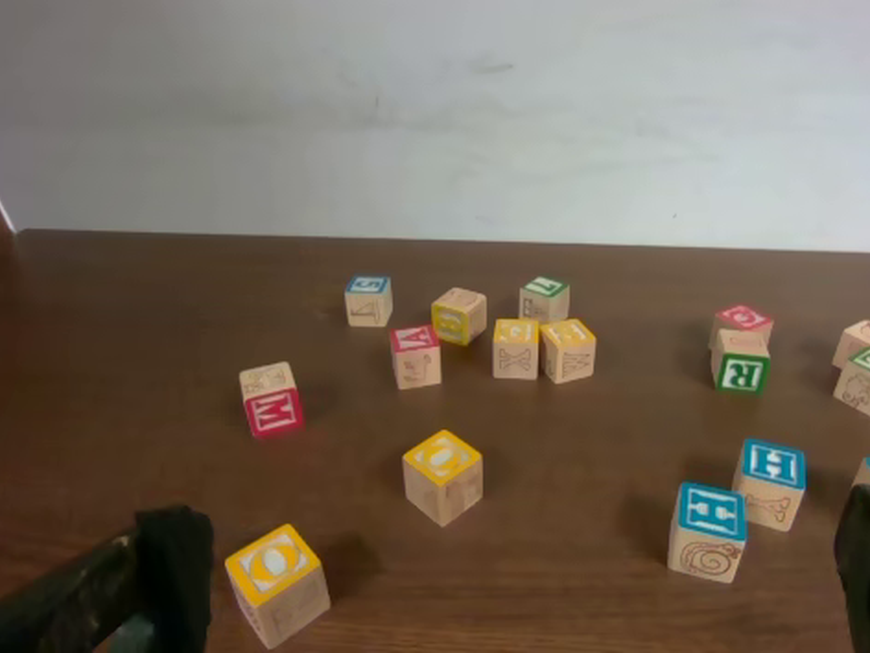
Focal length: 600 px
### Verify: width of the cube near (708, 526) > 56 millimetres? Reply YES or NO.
NO.

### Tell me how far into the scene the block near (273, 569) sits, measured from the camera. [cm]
24.9 centimetres or so.

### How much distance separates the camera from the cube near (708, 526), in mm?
It's roughly 270 millimetres from the lens.

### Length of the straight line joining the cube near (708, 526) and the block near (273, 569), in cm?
Around 19.0 centimetres, point to point.

